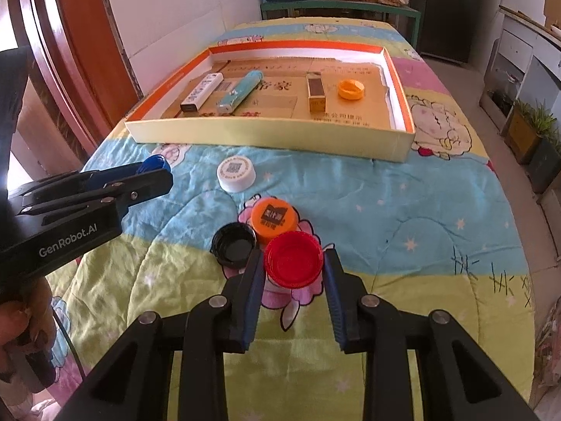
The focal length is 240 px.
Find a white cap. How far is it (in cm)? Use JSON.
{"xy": [235, 172], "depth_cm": 17.8}
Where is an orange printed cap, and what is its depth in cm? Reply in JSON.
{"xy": [273, 219], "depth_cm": 15.1}
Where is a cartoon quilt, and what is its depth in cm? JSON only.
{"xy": [395, 203], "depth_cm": 16.6}
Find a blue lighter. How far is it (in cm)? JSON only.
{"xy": [240, 92], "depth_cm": 25.1}
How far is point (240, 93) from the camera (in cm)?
25.2
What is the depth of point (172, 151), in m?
0.216
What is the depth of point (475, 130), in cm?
102.9
